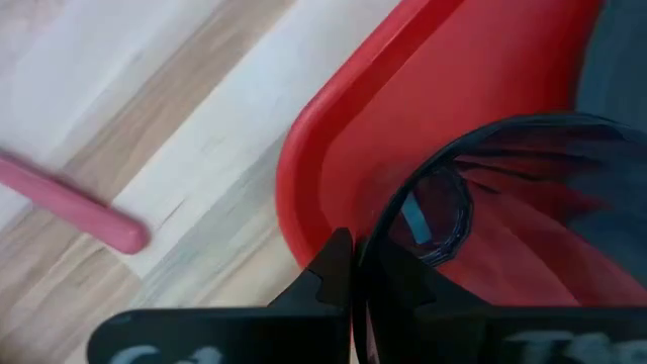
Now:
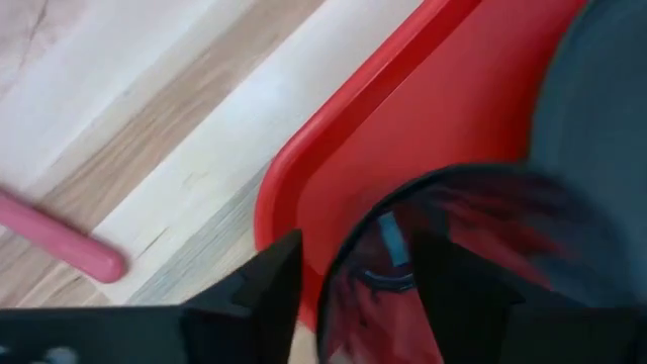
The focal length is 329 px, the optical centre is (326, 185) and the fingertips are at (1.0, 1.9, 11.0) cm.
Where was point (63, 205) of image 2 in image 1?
[82, 176]
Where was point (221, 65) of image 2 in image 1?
[235, 25]
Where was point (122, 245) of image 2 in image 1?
[143, 215]
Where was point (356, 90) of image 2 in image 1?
[370, 57]
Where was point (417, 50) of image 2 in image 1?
[440, 6]
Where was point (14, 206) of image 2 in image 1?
[31, 177]
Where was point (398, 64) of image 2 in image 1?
[416, 25]
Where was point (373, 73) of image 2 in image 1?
[388, 37]
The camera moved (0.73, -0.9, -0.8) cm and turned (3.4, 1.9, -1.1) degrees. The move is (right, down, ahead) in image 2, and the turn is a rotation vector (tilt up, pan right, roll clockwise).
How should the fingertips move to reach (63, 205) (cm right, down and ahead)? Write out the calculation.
In image 1: (82, 176)
Lens distortion: small, but there's too little parallax to triangulate reliably
Estimated depth ≈ 19.2 cm
Right of the camera ≈ -15.6 cm
Down from the camera ≈ 1.2 cm
Offset = (right, down, depth) − fingertips = (-15.6, 1.2, 19.2) − (1.0, 1.9, 11.0) = (-16.6, -0.7, 8.2) cm
Between the fingers? no
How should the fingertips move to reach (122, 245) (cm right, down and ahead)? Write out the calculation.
In image 1: (143, 215)
Lens distortion: small
Corrected for the turn = (143, 215) rotated by (-3.4, -1.9, 1.1) degrees = (126, 232)
Disparity in y = 232 − 245 = -13 px
Pixels from centre = 232 − 185 = 47 px
Depth = (focal length × move down − pixels from centre × move ahead) ÷ disparity = (329 × (-0.9) − 47 × (-0.8)) ÷ (-13) = (-296.1 − (-37.6)) ÷ (-13) = -258.5 ÷ (-13) = 19.9 cm
Right of the camera = (x − centre x) × depth ÷ focal length = (122 − 326) × 19.9 ÷ 329 = -12.3 cm
Down from the camera = (y − centre y) × depth ÷ focal length = (245 − 185) × 19.9 ÷ 329 = 3.6 cm
Offset = (right, down, depth) − fingertips = (-12.3, 3.6, 19.9) − (1.0, 1.9, 11.0) = (-13.3, 1.7, 8.9) cm
Between the fingers? no
